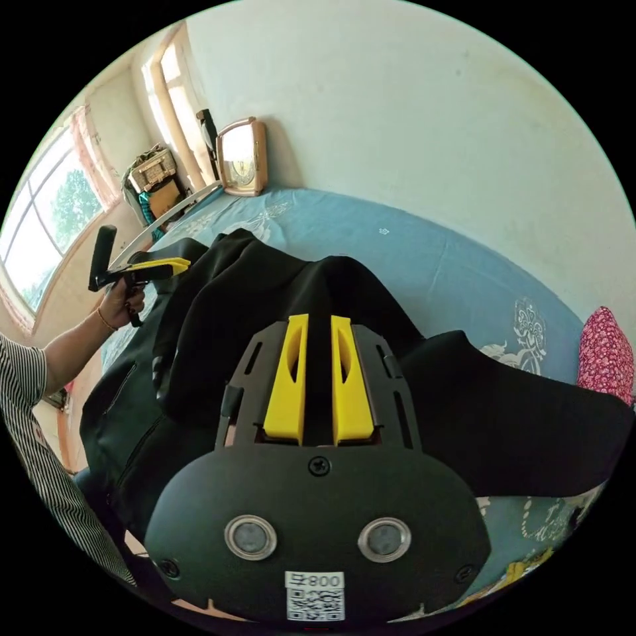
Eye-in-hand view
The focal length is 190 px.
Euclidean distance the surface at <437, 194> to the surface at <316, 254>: 0.346 m.
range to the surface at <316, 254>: 0.374 m.
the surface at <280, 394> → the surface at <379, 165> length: 0.571 m.
